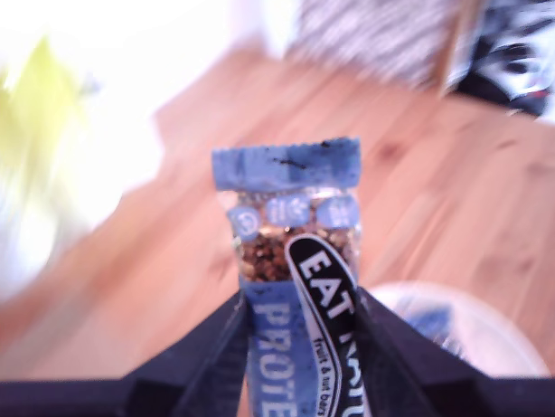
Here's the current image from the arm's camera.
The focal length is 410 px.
(1) Order the surface at (x=464, y=199) and the surface at (x=144, y=385) by distance to the camera: which is closest?
Solution: The surface at (x=144, y=385).
(2) Compare the surface at (x=112, y=305) with the surface at (x=348, y=13): which one is closer to the camera?
Solution: The surface at (x=112, y=305).
(3) Of the surface at (x=259, y=364) and the surface at (x=149, y=64), which is a longer way from the camera?
Solution: The surface at (x=149, y=64).
(4) Depth reading at the surface at (x=351, y=306)?
Solution: 0.118 meters.
